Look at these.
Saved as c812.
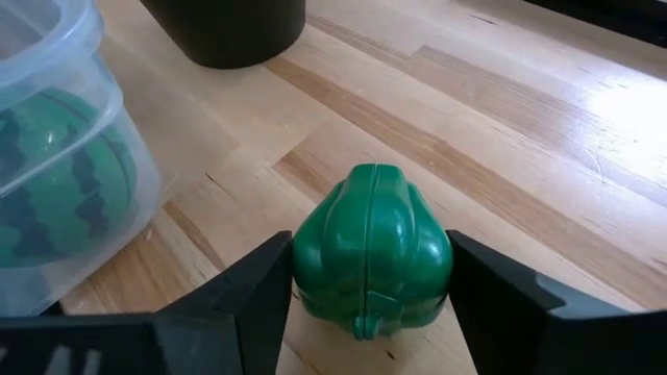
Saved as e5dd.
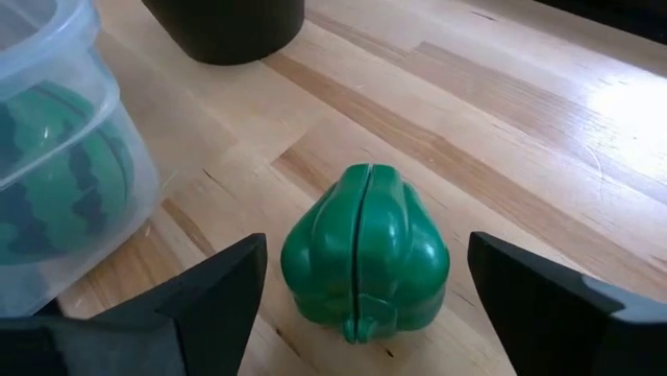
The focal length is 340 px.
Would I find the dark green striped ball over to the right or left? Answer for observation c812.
left

